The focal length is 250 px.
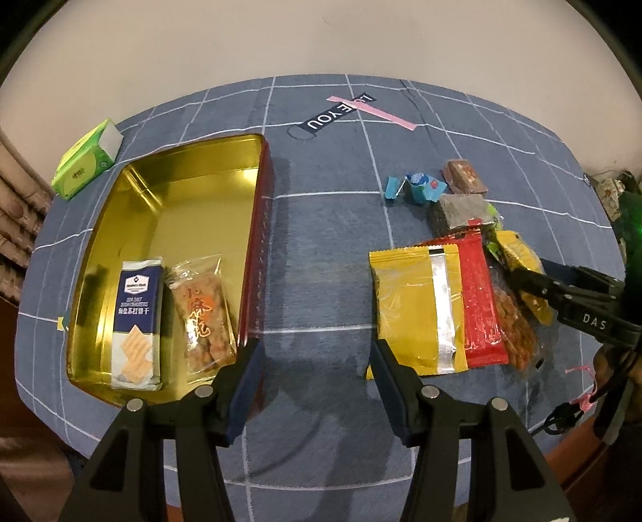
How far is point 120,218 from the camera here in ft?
0.661

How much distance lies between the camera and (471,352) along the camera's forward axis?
0.476ft

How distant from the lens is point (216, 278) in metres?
0.187

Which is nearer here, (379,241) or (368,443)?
(368,443)

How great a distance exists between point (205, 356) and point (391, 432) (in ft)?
0.471

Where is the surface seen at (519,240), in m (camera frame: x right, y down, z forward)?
(0.189, -0.034, 0.171)

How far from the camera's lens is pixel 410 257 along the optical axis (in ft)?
0.592

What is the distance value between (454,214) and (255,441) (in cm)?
23.8

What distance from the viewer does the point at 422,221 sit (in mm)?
210

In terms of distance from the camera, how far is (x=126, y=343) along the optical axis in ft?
0.511

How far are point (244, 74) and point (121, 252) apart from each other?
362 millimetres

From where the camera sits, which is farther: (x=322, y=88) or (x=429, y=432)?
(x=322, y=88)

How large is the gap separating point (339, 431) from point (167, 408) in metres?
0.127

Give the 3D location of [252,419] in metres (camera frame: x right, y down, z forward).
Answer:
(-0.047, 0.104, 0.154)

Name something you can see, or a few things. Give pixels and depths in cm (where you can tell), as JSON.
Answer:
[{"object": "red packet", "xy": [479, 301], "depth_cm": 15.4}, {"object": "blue cracker pack", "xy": [136, 321], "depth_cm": 16.3}, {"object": "clear snack bag", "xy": [202, 317]}, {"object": "gold-lined red tin", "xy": [176, 193], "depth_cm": 23.0}, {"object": "green tissue pack", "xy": [88, 161]}, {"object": "yellow packet", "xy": [417, 309], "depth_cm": 15.8}]

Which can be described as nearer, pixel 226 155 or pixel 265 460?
pixel 265 460

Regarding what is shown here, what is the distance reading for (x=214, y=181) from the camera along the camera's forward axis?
0.232 metres

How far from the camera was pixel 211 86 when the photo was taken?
0.327 metres
